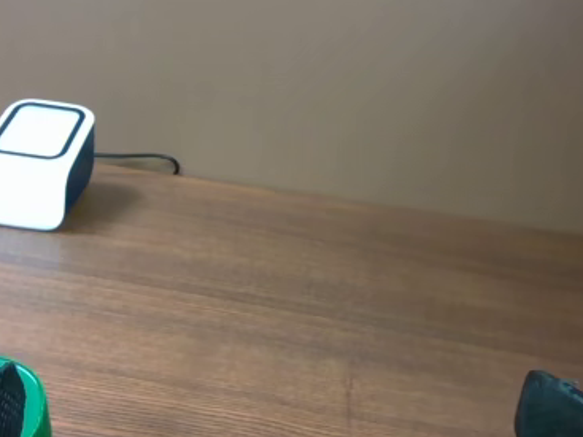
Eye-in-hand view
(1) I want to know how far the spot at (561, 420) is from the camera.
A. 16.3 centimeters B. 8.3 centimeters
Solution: B. 8.3 centimeters
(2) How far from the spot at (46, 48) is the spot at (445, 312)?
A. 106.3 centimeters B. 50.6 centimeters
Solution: B. 50.6 centimeters
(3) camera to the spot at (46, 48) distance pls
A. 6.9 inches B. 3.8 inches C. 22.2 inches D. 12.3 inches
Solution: C. 22.2 inches
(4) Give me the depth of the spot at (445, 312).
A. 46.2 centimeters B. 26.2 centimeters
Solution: A. 46.2 centimeters
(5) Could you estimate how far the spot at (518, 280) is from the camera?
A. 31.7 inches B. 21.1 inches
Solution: B. 21.1 inches
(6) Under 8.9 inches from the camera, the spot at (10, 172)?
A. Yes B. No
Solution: B. No
